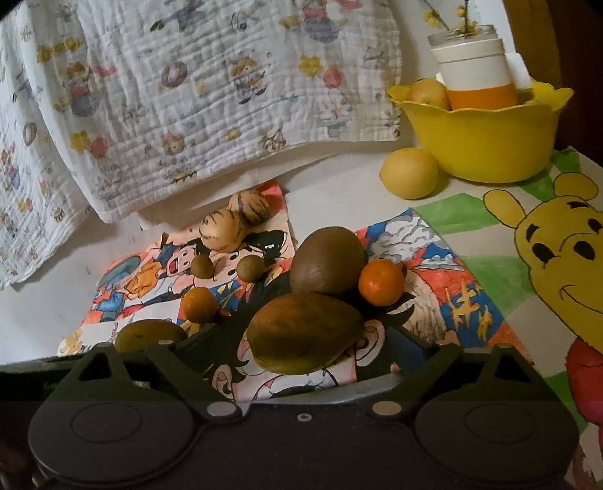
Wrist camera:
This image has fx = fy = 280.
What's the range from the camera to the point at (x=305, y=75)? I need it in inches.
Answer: Around 11.0in.
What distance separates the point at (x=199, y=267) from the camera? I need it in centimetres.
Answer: Around 30.1cm.
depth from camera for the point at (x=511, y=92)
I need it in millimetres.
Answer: 185mm or so.
